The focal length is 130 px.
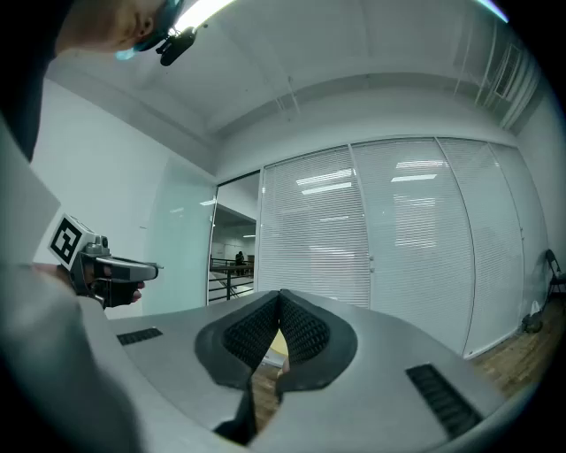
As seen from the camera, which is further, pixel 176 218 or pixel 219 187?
pixel 219 187

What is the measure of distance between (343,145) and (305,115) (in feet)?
2.962

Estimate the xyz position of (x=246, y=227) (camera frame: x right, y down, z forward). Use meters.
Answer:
(-1.248, 0.107, 4.405)

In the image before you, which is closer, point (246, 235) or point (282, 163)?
point (282, 163)

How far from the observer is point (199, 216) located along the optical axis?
187.9cm

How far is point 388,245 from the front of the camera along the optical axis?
1003 millimetres

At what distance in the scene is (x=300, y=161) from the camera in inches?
62.87

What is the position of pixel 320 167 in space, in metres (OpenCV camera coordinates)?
(0.435, -0.666, 1.459)

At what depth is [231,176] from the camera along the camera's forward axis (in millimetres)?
2045

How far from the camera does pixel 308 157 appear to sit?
1.558 m

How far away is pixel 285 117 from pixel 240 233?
3599 mm

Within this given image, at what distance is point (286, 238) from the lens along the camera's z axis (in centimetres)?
143.9

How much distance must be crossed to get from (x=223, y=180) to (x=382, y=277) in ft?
8.272

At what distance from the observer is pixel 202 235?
190.4cm

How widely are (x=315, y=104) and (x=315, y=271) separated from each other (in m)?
2.427

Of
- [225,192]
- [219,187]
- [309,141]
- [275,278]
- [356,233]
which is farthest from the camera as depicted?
[225,192]

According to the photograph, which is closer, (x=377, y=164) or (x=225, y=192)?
(x=377, y=164)

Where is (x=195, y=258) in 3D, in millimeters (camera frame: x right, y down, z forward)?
(-1322, 517, 1779)

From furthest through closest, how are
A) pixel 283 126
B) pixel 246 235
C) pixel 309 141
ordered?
pixel 246 235 > pixel 283 126 > pixel 309 141

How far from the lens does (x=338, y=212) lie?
1269mm

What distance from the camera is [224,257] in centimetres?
438.5

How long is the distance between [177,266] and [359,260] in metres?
2.202

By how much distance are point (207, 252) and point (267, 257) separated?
1157mm
